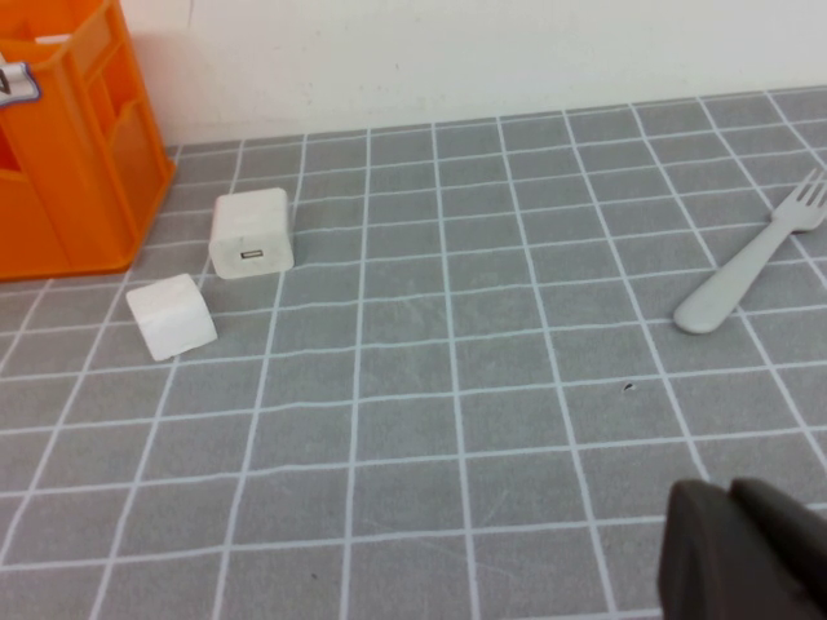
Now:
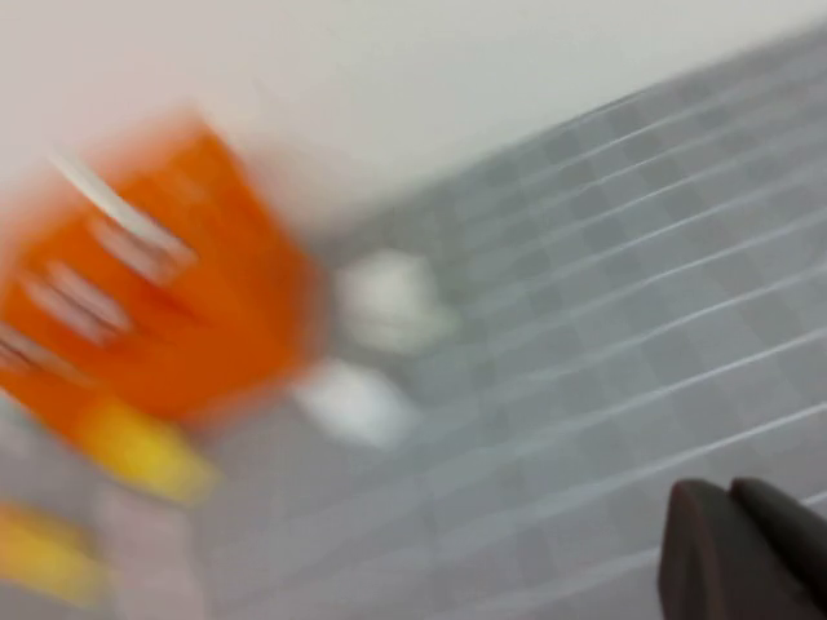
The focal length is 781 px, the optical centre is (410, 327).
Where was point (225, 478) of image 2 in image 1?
[21, 369]
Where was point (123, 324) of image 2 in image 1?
out of view
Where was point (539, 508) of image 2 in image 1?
[353, 474]
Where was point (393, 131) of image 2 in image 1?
[303, 69]
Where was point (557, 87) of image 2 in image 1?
[474, 83]
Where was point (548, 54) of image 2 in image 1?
[475, 48]
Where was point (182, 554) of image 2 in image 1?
out of view
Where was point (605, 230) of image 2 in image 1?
[483, 231]
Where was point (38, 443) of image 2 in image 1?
out of view
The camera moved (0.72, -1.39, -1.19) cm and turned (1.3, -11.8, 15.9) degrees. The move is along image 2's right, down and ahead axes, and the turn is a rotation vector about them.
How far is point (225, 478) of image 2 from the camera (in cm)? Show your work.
Match in image 1: (21, 369)
Lens distortion: small
Without the rotation = (21, 369) rotated by (-1.3, 11.8, -15.9) degrees = (229, 459)
Parallax in y = 459 - 478 = -19 px
Pixels from centre = 459 - 327 = 132 px
Depth = (focal length · move down - pixels from centre · move ahead) / parallax = (781 · (-1.39) - 132 · (-1.19)) / (-19) = (-1085.59 - (-157.08)) / (-19) = -928.51 / (-19) = 48.9 cm
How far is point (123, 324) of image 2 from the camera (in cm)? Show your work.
Match in image 1: out of view, so can't triangulate
Depth by eye ≈ 50.8 cm
